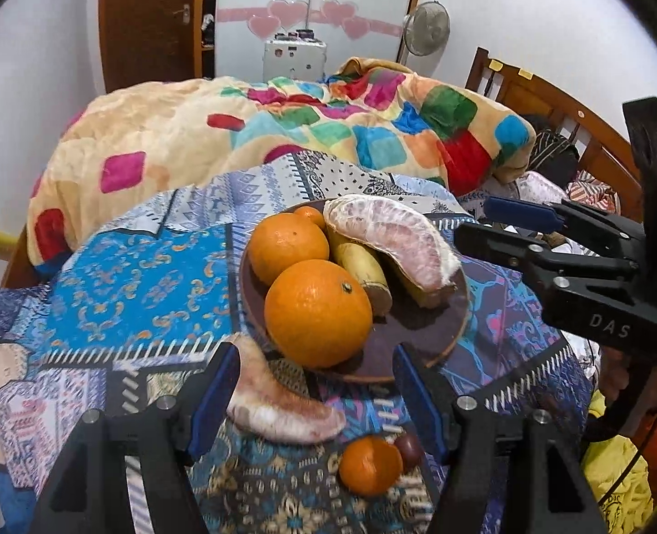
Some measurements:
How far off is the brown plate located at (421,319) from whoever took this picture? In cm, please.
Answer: The image puts the brown plate located at (421,319) at a depth of 21.8 cm.
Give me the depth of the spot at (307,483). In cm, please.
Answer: In camera coordinates, the spot at (307,483) has a depth of 13.4 cm.
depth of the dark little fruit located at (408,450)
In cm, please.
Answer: The dark little fruit located at (408,450) appears at a camera distance of 14.0 cm.
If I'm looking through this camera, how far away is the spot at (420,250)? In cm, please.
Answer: The camera is separated from the spot at (420,250) by 19.7 cm.
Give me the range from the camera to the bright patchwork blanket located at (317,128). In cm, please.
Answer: As far as I can tell, the bright patchwork blanket located at (317,128) is 54.3 cm from the camera.
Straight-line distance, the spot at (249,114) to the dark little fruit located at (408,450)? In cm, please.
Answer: The distance of the spot at (249,114) from the dark little fruit located at (408,450) is about 69.7 cm.
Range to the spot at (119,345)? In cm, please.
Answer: As far as I can tell, the spot at (119,345) is 17.3 cm from the camera.
